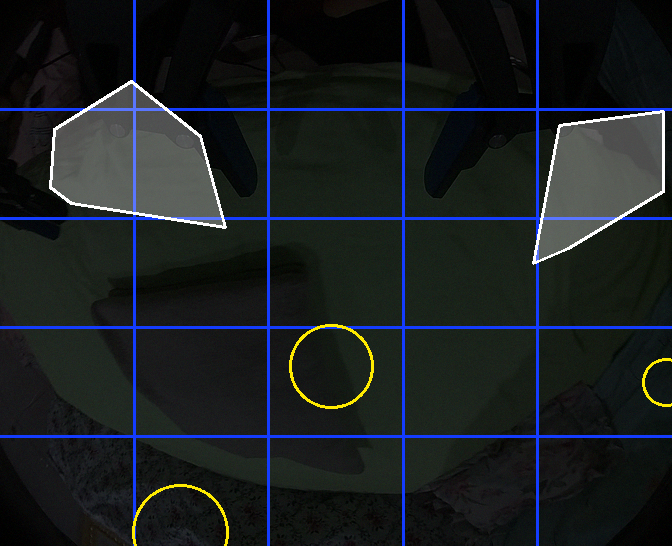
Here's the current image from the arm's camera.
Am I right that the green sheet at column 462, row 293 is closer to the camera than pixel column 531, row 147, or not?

no

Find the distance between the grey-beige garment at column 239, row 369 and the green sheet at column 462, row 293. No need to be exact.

17cm

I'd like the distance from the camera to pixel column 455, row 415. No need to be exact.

28cm

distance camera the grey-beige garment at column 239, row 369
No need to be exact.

17cm

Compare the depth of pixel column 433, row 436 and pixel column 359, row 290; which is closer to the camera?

pixel column 359, row 290

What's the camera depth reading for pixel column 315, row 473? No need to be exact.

37cm

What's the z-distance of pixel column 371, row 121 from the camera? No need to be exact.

13cm

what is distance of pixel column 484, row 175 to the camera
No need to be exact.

14cm

